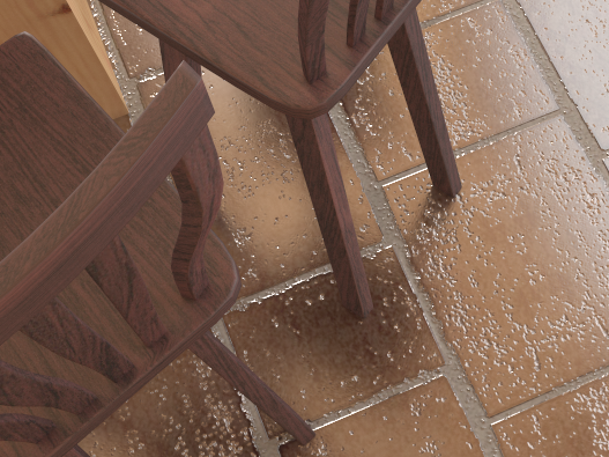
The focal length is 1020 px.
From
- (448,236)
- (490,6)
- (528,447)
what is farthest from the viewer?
(490,6)

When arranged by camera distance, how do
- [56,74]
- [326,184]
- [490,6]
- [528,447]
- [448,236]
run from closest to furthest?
[56,74]
[326,184]
[528,447]
[448,236]
[490,6]

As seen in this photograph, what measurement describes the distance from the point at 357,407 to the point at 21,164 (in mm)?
925

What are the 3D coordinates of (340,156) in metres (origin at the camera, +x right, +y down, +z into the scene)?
(0.07, -0.15, 2.08)

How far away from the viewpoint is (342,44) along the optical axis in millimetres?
1193

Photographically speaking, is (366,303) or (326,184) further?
(366,303)

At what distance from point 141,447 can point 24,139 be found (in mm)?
884

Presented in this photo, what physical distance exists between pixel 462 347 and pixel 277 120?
1.99ft

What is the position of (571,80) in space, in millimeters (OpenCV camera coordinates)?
(555, -308, 2095)

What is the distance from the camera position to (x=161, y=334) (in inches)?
42.6

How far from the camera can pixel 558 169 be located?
203 cm

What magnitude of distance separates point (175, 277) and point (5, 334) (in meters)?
0.38

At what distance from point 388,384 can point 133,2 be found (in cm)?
94

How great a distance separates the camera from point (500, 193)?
2.02 m

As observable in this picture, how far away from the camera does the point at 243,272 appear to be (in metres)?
2.01

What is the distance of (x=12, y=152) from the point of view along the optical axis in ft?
3.88

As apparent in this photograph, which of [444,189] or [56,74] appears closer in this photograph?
[56,74]

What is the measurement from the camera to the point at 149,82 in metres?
2.18

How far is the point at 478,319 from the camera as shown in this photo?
6.35ft

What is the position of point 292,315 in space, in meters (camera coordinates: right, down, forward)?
(-0.02, 0.17, 1.97)

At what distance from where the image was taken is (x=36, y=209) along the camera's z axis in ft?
3.79

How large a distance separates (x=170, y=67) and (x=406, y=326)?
695 millimetres

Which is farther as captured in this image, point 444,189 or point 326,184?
point 444,189
